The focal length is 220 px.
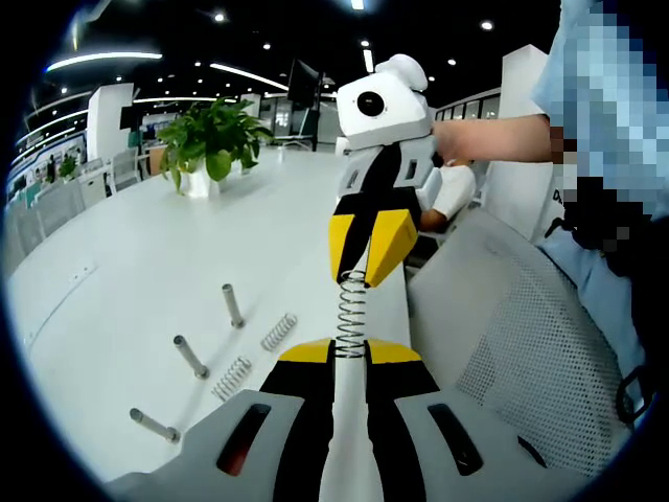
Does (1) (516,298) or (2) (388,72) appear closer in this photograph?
(2) (388,72)

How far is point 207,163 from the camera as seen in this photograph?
475 millimetres

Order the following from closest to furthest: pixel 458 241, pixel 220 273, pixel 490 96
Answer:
pixel 458 241 → pixel 220 273 → pixel 490 96

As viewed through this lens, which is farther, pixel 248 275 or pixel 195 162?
pixel 195 162

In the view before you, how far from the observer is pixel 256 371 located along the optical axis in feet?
0.59

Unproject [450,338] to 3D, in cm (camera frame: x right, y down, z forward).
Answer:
(11.9, 10.5, 21.1)

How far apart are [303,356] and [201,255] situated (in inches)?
13.26

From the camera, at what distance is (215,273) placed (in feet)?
0.98

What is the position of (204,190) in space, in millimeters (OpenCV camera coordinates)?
(-421, -163, 562)

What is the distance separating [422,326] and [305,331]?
0.473ft

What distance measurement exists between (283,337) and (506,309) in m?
0.24

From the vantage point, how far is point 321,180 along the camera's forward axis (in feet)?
2.77

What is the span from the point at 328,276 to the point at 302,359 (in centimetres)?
24.7

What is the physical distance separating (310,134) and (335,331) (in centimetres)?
183.4

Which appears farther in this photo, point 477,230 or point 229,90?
point 229,90

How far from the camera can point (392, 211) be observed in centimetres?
13.5

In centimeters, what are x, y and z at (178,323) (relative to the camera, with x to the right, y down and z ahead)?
(-20.3, 9.7, 20.3)

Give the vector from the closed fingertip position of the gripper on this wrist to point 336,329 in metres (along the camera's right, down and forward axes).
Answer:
(-0.012, 0.041, 0.129)

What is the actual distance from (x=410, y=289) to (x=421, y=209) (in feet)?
0.66

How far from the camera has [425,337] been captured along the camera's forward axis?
0.24 meters

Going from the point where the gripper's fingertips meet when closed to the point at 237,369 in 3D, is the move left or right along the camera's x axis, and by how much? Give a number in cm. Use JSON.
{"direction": "left", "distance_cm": 10.8}

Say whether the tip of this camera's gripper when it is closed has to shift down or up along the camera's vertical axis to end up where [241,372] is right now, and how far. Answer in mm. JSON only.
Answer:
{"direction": "down", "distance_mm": 68}

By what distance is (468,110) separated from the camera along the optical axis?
3.37m

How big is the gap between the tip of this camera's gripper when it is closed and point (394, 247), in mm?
64

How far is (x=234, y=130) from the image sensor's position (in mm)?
484

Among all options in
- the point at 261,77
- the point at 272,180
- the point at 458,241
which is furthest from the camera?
the point at 261,77

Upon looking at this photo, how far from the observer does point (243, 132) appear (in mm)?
515
